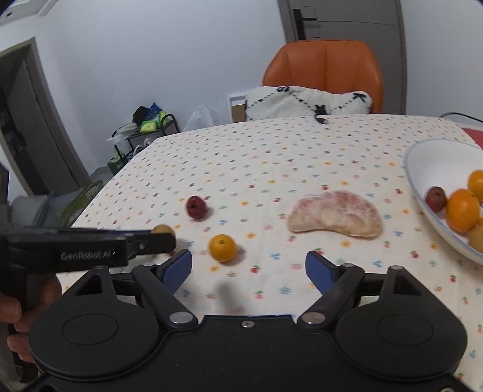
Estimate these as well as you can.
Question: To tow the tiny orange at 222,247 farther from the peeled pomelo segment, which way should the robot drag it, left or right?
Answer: left

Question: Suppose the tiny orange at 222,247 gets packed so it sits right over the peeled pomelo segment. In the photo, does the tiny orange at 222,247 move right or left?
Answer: right

